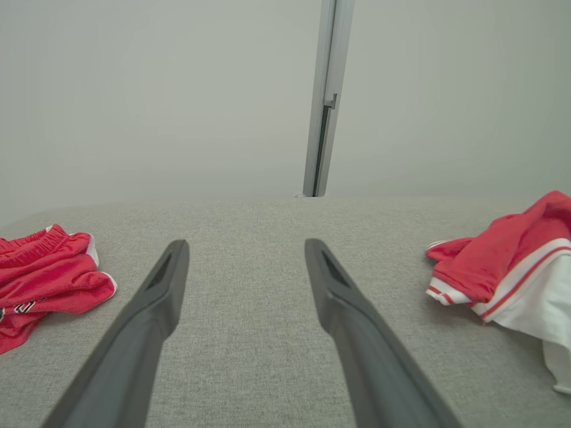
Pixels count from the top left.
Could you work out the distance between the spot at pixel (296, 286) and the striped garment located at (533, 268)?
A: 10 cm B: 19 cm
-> B
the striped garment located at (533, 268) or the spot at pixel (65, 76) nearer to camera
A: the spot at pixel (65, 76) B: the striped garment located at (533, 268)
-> B
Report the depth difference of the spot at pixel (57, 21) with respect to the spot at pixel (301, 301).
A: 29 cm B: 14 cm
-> A
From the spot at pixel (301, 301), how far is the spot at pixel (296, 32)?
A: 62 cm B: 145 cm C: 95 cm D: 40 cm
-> A
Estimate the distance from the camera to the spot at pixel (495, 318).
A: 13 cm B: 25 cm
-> B
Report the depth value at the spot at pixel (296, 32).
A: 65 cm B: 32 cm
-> A
